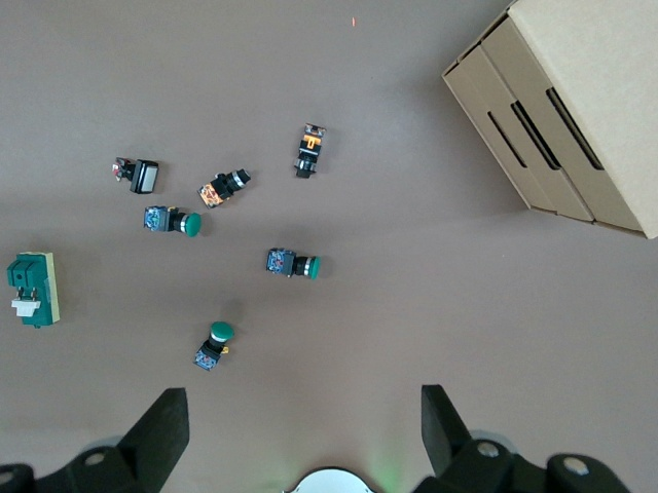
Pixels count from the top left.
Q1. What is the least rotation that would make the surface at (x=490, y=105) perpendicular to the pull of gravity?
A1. 89 deg

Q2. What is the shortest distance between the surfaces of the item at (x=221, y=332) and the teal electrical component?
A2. 25.9 centimetres

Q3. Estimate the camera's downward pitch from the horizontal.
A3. 78 deg

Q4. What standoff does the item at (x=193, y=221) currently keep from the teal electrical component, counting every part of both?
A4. 23.4 centimetres

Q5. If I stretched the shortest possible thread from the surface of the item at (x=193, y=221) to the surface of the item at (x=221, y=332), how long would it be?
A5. 14.6 centimetres

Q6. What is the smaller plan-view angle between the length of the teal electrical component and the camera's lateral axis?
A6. 89 deg

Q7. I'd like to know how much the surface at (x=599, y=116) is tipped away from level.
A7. 1 deg

